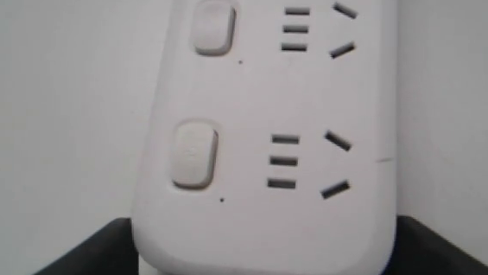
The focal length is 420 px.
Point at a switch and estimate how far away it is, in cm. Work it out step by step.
Position in the image: (215, 13)
Opposite edges: (192, 24), (233, 29)
Size in pixels = √((233 − 192)² + (29 − 24)²) = 41 px
True size ≈ 1.3 cm
Distance from the camera = focal length × true size ÷ size in pixels = 420 × 1.3 ÷ 41 = 13.3 cm
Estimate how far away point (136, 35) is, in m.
0.17
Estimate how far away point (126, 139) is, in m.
0.15
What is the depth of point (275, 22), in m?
0.13
